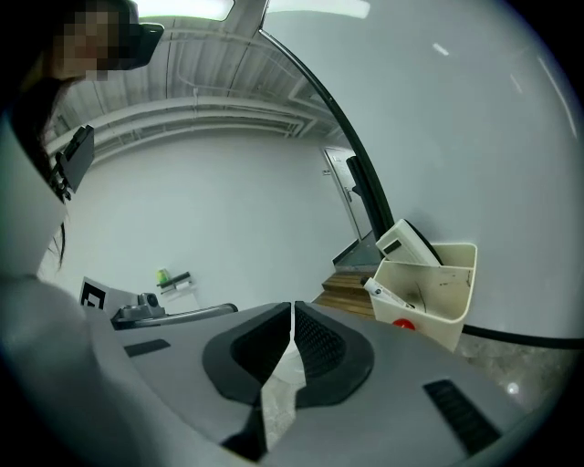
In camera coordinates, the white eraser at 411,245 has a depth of 0.5 ft.
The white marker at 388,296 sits 0.5 ft from the camera.
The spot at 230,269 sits 4.0 ft from the camera.
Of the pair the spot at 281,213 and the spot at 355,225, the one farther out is the spot at 355,225.
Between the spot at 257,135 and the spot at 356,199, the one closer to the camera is the spot at 257,135.
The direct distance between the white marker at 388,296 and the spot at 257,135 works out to 7.2 ft.
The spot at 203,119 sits 3.7 ft from the camera.
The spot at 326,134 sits 8.3 ft from the camera.
